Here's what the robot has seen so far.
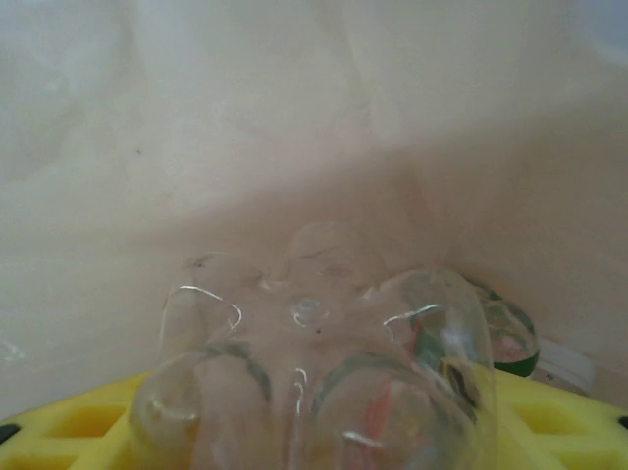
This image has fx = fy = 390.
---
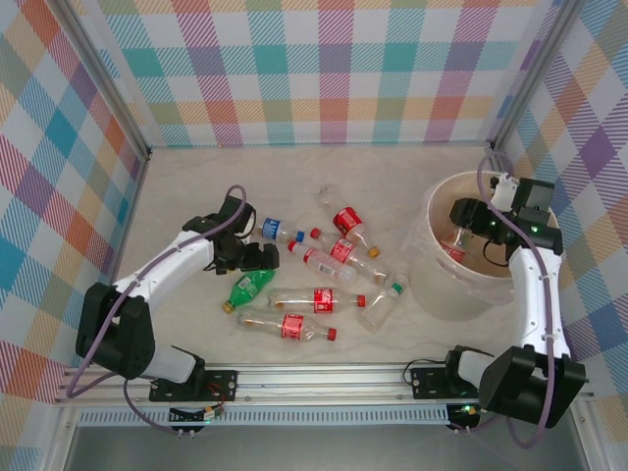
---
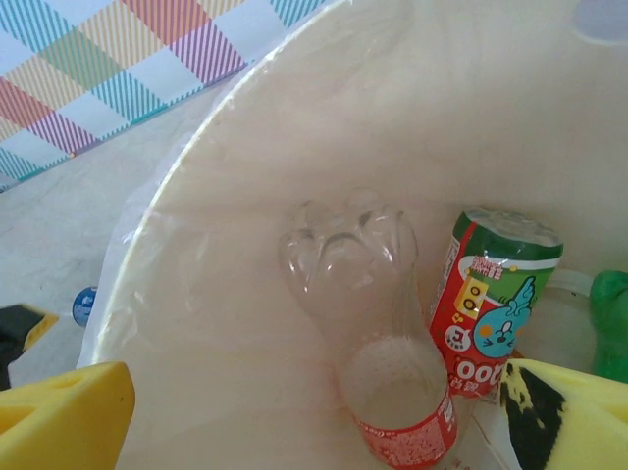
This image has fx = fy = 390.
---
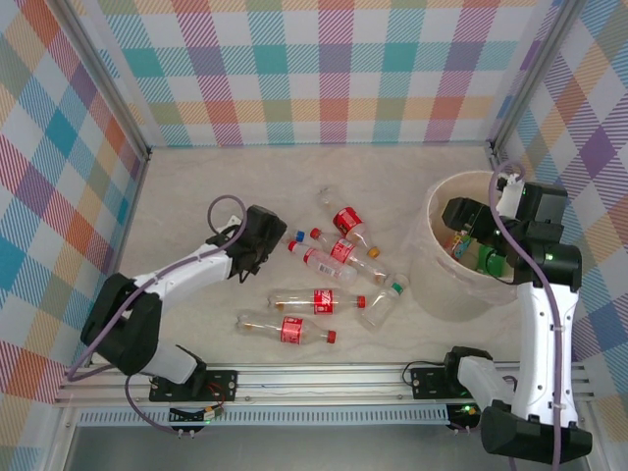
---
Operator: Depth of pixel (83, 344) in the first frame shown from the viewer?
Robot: 0.352 meters
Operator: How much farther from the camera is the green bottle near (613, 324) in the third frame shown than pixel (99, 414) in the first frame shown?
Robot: 0.141 meters
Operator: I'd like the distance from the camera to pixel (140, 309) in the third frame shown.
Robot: 0.137 meters
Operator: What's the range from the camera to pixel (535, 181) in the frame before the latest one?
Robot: 0.226 meters
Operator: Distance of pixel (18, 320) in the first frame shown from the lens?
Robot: 0.386 meters
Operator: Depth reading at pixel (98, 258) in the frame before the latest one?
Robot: 0.615 meters
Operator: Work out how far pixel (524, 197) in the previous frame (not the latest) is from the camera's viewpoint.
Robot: 0.240 meters
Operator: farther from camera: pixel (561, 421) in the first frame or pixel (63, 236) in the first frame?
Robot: Pixel (63, 236) in the first frame
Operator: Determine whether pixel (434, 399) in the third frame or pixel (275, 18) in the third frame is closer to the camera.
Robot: Pixel (434, 399) in the third frame
